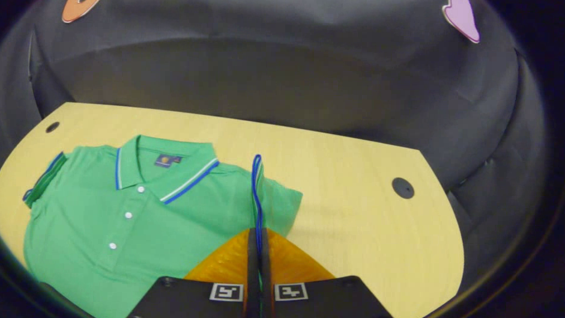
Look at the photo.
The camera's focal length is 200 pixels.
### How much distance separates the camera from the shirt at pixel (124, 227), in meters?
Roughly 0.154 m.

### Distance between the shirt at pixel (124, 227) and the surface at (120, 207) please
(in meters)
Just about 0.037 m.

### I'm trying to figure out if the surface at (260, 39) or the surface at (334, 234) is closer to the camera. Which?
Should be the surface at (334, 234).

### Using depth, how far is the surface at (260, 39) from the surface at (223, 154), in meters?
They're about 0.226 m apart.

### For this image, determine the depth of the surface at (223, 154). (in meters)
Depth: 0.301 m.

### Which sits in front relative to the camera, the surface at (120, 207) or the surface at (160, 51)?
The surface at (120, 207) is closest.

